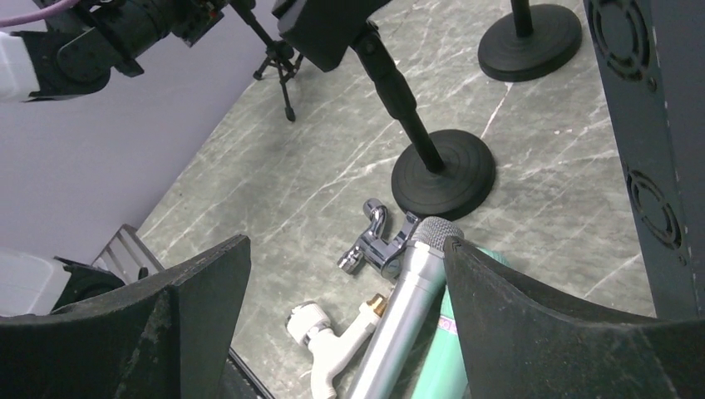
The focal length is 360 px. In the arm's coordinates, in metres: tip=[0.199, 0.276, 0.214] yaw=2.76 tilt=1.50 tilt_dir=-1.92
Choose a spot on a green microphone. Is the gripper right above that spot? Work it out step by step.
Green microphone: at (441, 382)
Going straight down, the gripper lands at: (471, 346)
Offset right in the picture ≈ -0.019 m
Offset up in the picture ≈ -0.029 m
Picture right, in the arm's axes = (cos(yaw), sin(yaw)) = (cos(2.76), sin(2.76)) = (-0.928, 0.372)
Picture up, in the arm's axes = (-sin(yaw), cos(yaw)) = (-0.372, -0.928)
Move = offset right × picture right + offset up × picture up = -0.019 × (-0.928, 0.372) + (-0.029) × (-0.372, -0.928) = (0.028, 0.020) m
New position = tip + move = (0.199, 0.276) + (0.028, 0.020) = (0.227, 0.296) m
Distance to move = √(0.028² + 0.020²) = 0.034 m
Lined up (within 0.02 m)? 0.034 ≥ 0.02, so no
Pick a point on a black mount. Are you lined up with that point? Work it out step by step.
Black mount: at (529, 43)
Going straight down, the gripper lands at: (471, 346)
Offset right in the picture ≈ 0.127 m
Offset up in the picture ≈ 0.299 m
Picture right, in the arm's axes = (cos(yaw), sin(yaw)) = (cos(2.76), sin(2.76)) = (-0.928, 0.372)
Picture up, in the arm's axes = (-sin(yaw), cos(yaw)) = (-0.372, -0.928)
Move = offset right × picture right + offset up × picture up = 0.127 × (-0.928, 0.372) + 0.299 × (-0.372, -0.928) = (-0.229, -0.230) m
New position = tip + move = (0.199, 0.276) + (-0.229, -0.230) = (-0.030, 0.046) m
Distance to move = √((-0.229)² + (-0.230)²) = 0.325 m
Lined up (within 0.02 m)? 0.325 ≥ 0.02, so no
